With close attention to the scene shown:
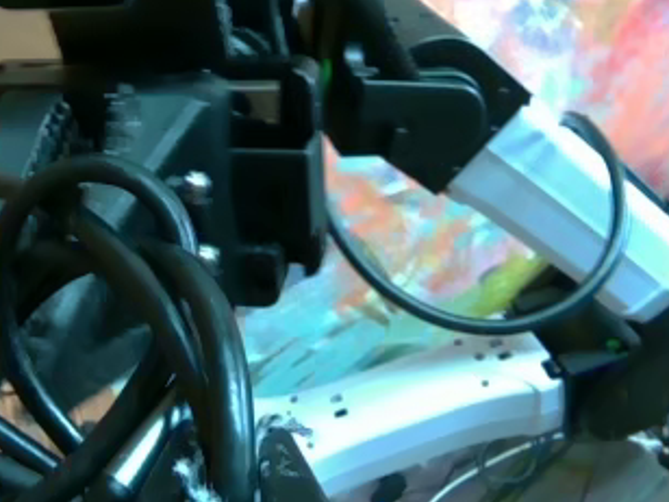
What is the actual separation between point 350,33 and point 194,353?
184mm

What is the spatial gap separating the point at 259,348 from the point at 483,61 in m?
1.06

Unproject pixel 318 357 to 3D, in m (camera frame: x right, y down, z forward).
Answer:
(-0.036, 0.203, 1.382)

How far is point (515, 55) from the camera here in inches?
43.75

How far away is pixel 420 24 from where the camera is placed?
0.27 meters

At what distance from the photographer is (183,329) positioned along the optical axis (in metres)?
0.10

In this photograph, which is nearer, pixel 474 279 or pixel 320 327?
pixel 320 327

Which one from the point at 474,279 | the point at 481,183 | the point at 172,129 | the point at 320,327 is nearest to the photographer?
the point at 172,129

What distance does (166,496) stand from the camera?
0.07 m

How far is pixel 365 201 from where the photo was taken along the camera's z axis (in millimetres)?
1161

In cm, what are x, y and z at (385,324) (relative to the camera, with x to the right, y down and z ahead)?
(9.4, 14.1, 140.8)

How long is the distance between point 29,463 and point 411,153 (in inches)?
7.68

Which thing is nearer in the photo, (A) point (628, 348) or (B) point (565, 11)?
(A) point (628, 348)

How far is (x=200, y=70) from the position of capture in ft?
0.61

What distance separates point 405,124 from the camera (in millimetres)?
271

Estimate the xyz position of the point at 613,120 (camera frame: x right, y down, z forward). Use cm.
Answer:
(49.3, -23.5, 131.5)

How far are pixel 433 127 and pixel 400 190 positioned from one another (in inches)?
35.92

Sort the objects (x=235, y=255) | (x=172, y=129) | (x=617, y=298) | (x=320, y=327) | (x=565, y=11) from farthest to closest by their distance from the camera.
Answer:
(x=320, y=327) > (x=565, y=11) > (x=617, y=298) > (x=235, y=255) > (x=172, y=129)

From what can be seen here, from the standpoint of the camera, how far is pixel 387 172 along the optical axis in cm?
114.6

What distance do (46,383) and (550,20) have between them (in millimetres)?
1103

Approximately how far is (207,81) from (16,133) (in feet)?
0.16

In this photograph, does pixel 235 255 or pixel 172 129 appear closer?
pixel 172 129

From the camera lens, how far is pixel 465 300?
147.0cm
